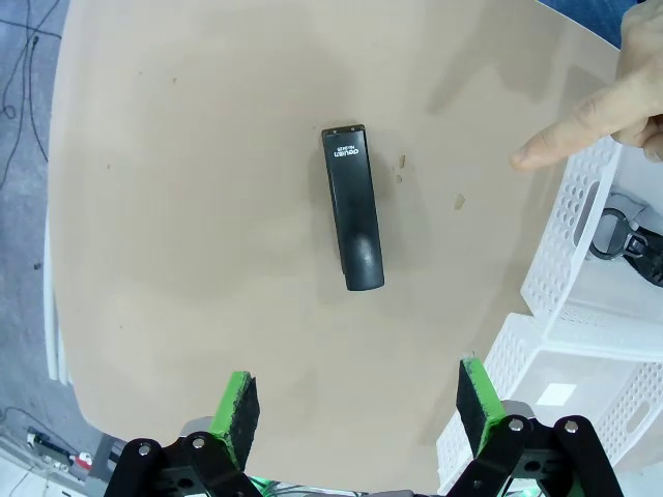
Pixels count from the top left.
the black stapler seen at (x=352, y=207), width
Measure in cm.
About 3 centimetres
